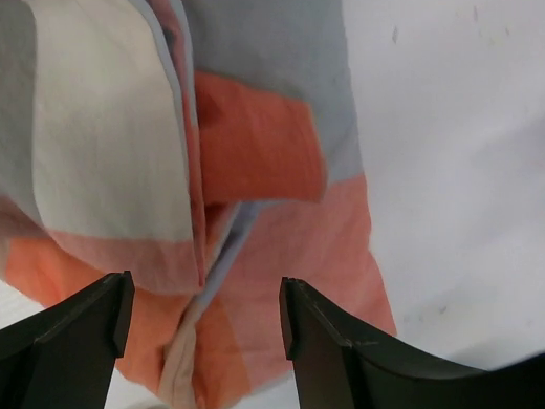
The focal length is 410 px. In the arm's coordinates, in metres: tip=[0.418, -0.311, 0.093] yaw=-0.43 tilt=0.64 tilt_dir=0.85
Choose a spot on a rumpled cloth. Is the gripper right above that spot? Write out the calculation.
Rumpled cloth: pixel (231, 173)
Where the gripper would land: (194, 266)
Error right in the picture ≈ 0.015 m
Error up in the picture ≈ 0.038 m
Picture right, in the arm's axes = (cos(yaw), sin(yaw)) = (cos(-0.43), sin(-0.43)) = (0.909, -0.417)
Picture up, in the arm's axes = (-sin(yaw), cos(yaw)) = (0.417, 0.909)
Move = error right × picture right + error up × picture up = 0.015 × (0.909, -0.417) + 0.038 × (0.417, 0.909) = (0.029, 0.028) m
New position = tip + move = (0.418, -0.311) + (0.029, 0.028) = (0.447, -0.283) m
Length of the move = √(0.029² + 0.028²) = 0.040 m
Lined up (within 0.02 m)? 0.040 ≥ 0.02, so no
